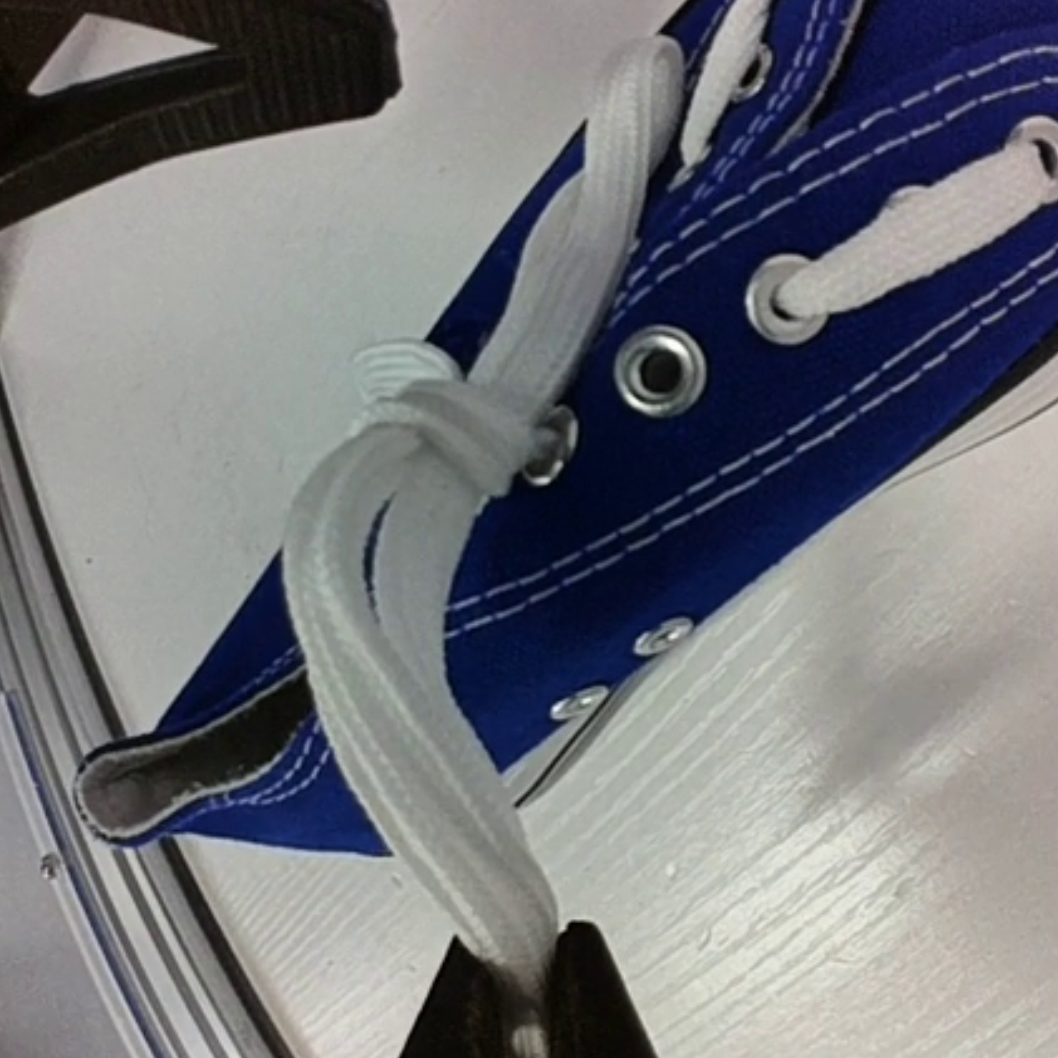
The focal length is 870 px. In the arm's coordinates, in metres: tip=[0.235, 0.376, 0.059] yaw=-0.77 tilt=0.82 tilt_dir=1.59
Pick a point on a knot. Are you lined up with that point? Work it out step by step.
Knot: at (448, 415)
Where the gripper would land if lowered vertically: (755, 828)
Gap right in the image ≈ -0.003 m
Gap up in the image ≈ 0.062 m
Image right, in the arm's axes = (cos(yaw), sin(yaw)) = (cos(-0.77), sin(-0.77)) = (0.718, -0.696)
Image up, in the arm's axes = (-sin(yaw), cos(yaw)) = (0.696, 0.718)
Move = gap right × image right + gap up × image up = -0.003 × (0.718, -0.696) + 0.062 × (0.696, 0.718) = (0.041, 0.047) m
Target = tip + move = (0.235, 0.376) + (0.041, 0.047) = (0.276, 0.423) m
Distance to move = √(0.041² + 0.047²) = 0.062 m
Lined up (within 0.02 m)? 0.062 ≥ 0.02, so no
